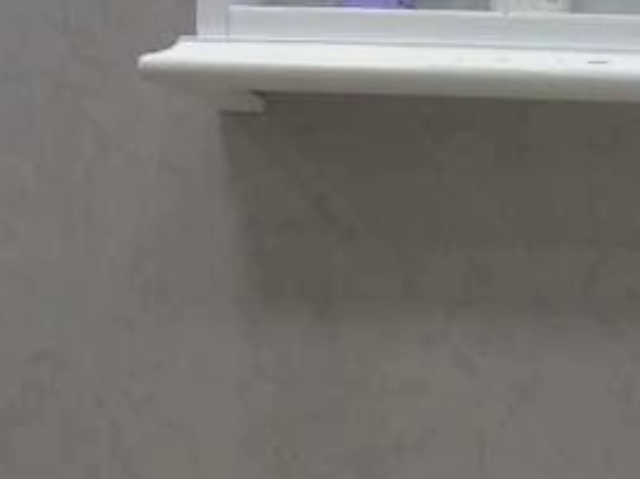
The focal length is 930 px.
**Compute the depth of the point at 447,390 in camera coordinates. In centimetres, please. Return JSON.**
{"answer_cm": 58.6}

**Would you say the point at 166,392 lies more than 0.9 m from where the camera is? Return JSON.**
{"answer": false}

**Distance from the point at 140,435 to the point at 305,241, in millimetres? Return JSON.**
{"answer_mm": 172}

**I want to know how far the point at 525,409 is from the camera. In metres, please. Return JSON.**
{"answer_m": 0.576}

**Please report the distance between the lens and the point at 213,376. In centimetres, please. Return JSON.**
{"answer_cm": 61.6}

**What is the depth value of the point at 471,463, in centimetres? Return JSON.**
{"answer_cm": 58.3}

